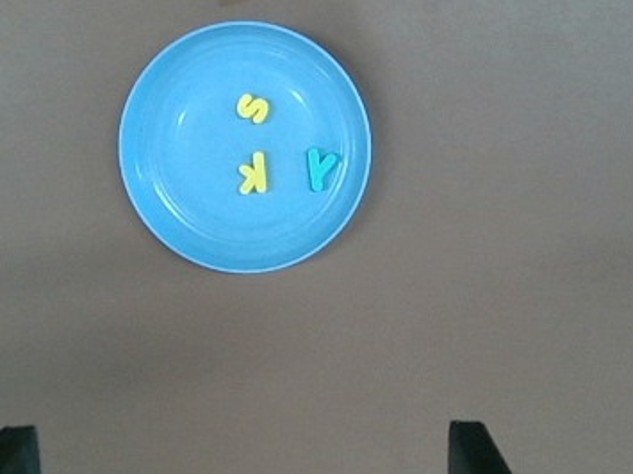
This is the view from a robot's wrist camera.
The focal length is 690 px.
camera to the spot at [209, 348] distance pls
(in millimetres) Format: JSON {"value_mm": 592}
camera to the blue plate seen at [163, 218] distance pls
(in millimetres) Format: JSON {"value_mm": 556}
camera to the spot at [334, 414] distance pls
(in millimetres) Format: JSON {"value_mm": 604}
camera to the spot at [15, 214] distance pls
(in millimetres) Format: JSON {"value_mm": 569}
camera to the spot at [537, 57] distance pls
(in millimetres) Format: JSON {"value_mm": 546}
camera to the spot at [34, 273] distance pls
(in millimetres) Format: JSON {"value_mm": 579}
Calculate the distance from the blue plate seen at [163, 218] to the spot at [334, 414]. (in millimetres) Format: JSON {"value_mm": 221}
